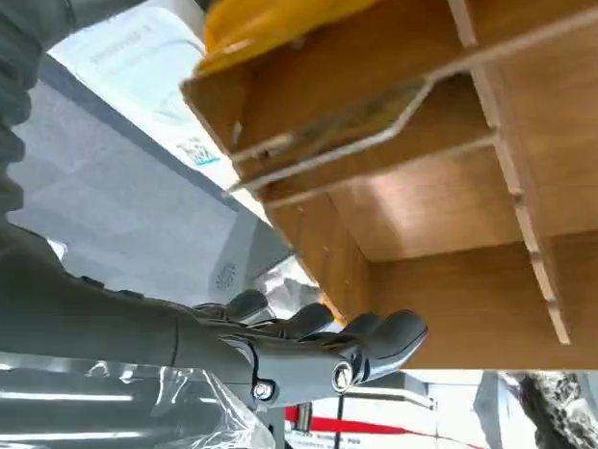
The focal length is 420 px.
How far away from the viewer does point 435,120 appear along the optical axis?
143 millimetres

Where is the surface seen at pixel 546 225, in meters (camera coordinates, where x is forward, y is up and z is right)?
(0.189, -0.001, 0.113)

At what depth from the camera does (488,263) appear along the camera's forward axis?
0.687ft

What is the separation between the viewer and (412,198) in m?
0.209

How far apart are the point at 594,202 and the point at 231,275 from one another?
1.086 metres

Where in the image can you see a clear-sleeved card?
(344, 121)

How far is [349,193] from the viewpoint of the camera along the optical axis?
220mm

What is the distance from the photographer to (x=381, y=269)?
245 millimetres

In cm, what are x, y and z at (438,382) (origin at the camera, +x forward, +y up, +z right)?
(430.7, -164.9, 145.3)

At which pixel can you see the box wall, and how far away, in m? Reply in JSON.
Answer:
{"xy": [469, 310], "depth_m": 0.203}

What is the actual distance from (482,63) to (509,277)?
0.398 feet

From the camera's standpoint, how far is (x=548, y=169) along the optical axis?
0.571 ft

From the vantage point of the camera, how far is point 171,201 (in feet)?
6.158

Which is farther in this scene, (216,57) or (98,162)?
(98,162)

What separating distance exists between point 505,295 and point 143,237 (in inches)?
89.54

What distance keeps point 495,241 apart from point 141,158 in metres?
1.600

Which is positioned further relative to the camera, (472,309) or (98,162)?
(98,162)

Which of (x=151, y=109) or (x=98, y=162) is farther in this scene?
(x=98, y=162)

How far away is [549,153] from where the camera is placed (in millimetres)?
169
